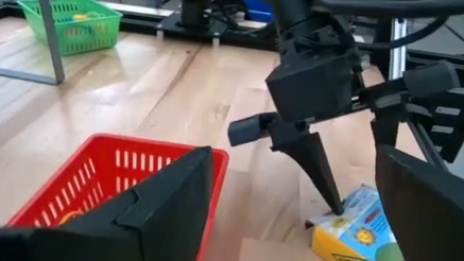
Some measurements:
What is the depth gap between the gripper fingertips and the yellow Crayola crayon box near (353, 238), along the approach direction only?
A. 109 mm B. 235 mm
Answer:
A
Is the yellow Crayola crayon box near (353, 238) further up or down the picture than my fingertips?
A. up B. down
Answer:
B
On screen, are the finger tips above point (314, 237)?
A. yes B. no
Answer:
A
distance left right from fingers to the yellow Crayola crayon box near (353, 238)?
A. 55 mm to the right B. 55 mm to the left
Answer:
A
